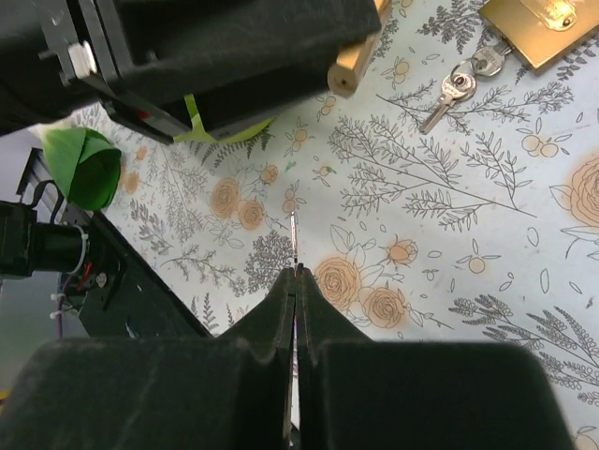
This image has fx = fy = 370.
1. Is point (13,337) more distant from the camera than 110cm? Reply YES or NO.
NO
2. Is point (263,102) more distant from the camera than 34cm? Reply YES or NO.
NO
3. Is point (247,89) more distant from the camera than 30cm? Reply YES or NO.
NO
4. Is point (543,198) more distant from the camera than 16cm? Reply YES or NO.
YES
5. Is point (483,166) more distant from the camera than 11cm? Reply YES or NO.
YES
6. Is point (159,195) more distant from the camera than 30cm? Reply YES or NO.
YES
